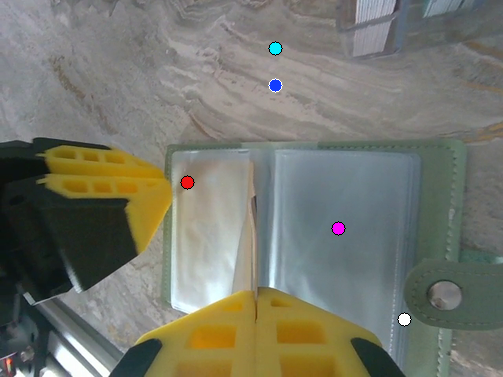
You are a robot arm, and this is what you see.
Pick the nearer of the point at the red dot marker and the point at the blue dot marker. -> The point at the blue dot marker.
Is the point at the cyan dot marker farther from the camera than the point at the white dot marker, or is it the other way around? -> The point at the cyan dot marker.
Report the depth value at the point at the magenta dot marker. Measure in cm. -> 14.0cm.
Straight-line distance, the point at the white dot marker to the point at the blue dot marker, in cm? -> 12.3cm.
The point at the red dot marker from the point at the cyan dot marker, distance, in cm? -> 9.2cm.
